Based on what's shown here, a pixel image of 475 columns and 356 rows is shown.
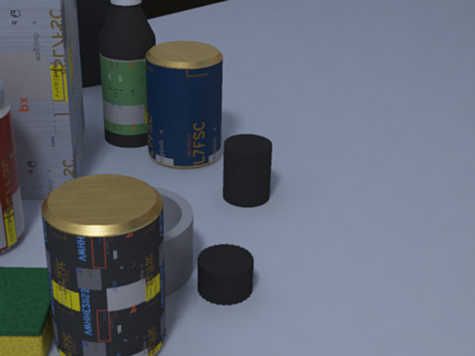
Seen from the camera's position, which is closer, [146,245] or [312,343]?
[146,245]

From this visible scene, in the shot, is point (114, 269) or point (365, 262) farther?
point (365, 262)

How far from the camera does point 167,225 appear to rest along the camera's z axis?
613 mm

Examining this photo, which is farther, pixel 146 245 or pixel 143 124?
pixel 143 124

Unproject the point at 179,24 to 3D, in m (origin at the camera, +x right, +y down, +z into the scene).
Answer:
(-0.090, -0.242, 1.196)

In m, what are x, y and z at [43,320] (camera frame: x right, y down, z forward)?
(-0.125, 0.092, 0.491)

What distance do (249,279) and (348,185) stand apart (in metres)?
0.209

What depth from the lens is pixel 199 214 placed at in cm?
67.2

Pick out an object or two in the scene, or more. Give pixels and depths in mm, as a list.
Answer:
- can (184,104): 713 mm
- cylinder (247,170): 667 mm

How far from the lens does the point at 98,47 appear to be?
924 millimetres

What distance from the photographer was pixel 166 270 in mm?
554

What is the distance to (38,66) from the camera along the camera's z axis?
630 mm

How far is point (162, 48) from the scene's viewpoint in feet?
2.404

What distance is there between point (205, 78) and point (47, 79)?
0.148m

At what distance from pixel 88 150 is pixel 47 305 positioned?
300mm

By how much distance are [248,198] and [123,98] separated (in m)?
0.179

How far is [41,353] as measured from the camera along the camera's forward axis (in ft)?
1.612

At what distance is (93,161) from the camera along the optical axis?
75.9cm
